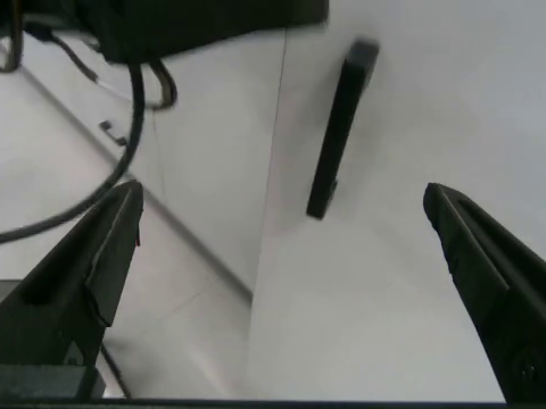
Relative to the camera, the point at (33, 89) sits at a depth of 1.282 m.
The distance from the camera to the point at (140, 332) is 0.745 m.
The point at (2, 208) lies at roughly 0.929 m from the camera.
From the lens, the point at (207, 91) is about 0.518 m away.
From the lens, the point at (59, 119) is about 1.182 m away.
